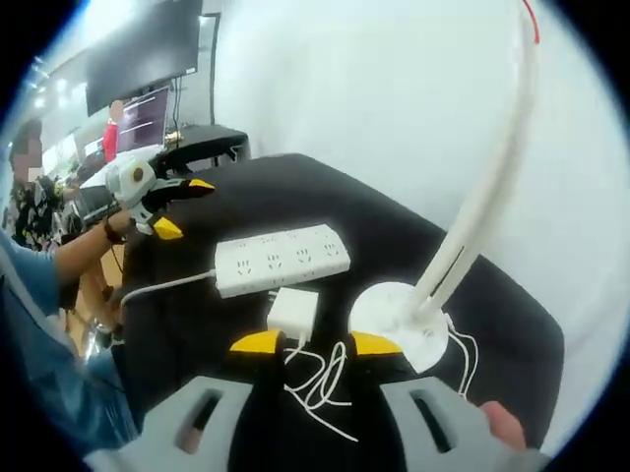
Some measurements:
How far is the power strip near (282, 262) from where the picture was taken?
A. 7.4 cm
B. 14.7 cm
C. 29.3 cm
C
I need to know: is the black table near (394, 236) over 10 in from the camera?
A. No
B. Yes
B
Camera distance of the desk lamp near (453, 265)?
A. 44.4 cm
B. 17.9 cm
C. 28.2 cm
B
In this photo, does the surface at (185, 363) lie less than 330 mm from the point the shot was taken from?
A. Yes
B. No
A
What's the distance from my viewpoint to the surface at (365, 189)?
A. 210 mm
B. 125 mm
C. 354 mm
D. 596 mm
D
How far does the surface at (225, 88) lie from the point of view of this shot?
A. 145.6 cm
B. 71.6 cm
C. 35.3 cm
A
